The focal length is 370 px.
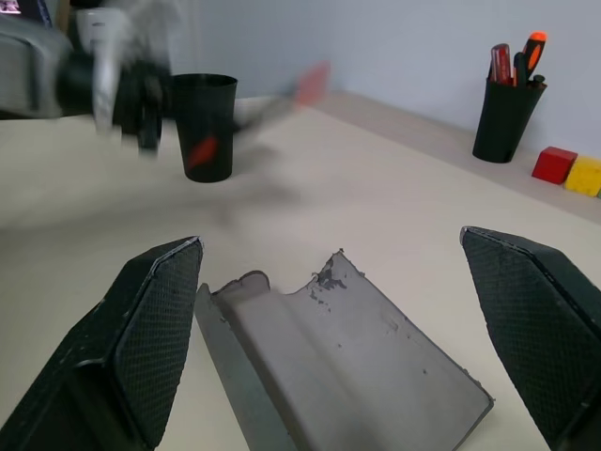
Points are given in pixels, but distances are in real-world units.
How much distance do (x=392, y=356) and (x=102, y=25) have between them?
0.307m

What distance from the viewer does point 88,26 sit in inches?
10.28

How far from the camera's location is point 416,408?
0.218 meters

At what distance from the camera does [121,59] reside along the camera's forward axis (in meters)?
0.265

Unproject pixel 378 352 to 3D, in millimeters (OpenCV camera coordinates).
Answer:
(56, 87, 251)

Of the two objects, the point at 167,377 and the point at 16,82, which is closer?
the point at 167,377

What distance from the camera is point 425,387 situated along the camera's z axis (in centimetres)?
22.8

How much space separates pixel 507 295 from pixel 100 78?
280 mm

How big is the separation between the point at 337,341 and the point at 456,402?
82mm

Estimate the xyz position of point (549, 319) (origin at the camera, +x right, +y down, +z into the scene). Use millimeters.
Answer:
(46, 17, 67)

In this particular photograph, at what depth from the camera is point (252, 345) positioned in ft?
0.819

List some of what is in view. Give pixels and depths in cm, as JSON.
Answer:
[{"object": "open case", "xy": [339, 366], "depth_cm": 24.1}]

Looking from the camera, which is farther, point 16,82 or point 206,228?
point 206,228

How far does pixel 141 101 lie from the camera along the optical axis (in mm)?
280

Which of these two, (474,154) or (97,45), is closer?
(97,45)

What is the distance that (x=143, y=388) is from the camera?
0.210 feet

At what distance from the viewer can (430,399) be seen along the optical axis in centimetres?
22.2

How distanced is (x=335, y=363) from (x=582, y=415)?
0.194 meters
